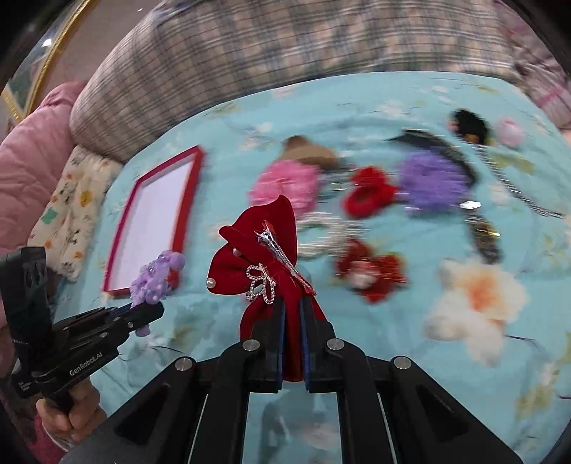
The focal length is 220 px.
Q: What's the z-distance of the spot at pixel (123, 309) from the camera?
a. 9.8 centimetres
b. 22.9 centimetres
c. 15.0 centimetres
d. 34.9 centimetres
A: c
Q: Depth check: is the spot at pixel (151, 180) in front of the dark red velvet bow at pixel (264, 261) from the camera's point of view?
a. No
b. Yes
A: a
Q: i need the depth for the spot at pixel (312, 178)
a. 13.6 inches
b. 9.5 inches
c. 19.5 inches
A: b
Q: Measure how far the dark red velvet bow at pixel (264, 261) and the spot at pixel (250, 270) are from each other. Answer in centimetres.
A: 1.3 centimetres
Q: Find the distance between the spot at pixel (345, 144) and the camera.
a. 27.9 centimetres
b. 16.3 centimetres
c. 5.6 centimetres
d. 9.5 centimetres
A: a
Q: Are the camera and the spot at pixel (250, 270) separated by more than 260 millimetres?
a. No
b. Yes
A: a
